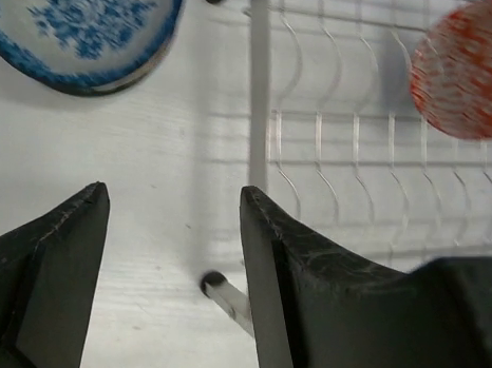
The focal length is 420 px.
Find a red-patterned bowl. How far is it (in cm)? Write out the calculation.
Pixel: (473, 60)
Edge pixels: (471, 3), (471, 138)
Size in the image = 138 - 3 = 135 px
Actual size ~ 11.5 cm
Distance = focal length * actual size / size in the image = 420 * 11.5 / 135 = 35.8 cm
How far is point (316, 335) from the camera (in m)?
0.06
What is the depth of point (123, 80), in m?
0.23
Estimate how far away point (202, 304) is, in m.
0.36
